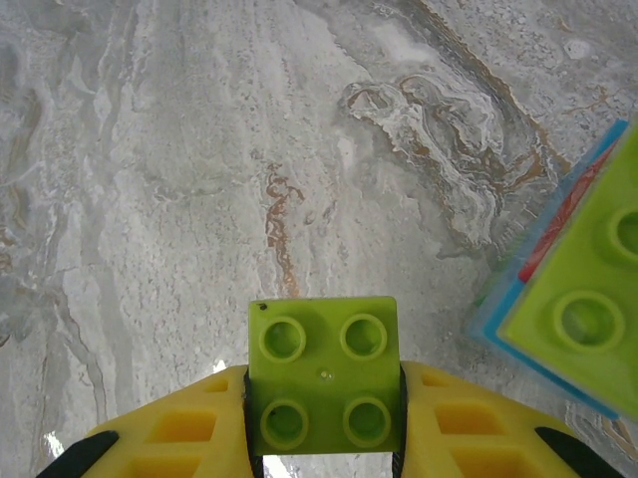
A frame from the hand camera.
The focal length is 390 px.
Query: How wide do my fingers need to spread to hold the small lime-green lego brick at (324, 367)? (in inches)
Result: 1.2
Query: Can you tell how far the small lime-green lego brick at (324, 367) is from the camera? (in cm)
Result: 8.0
